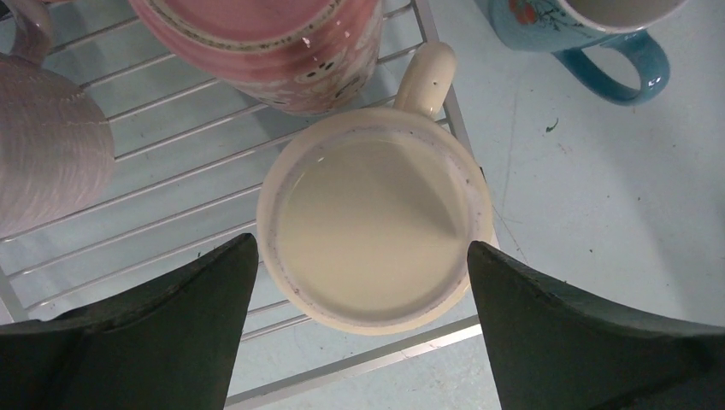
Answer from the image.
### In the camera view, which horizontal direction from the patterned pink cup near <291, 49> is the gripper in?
Right

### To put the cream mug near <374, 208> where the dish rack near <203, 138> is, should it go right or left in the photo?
Left

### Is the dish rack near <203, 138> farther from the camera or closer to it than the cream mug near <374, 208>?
Farther

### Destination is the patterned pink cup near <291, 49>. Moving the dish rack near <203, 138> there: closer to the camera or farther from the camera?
Closer

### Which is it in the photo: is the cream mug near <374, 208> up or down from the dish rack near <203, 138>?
Down

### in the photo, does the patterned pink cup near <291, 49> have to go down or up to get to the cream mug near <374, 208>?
Down

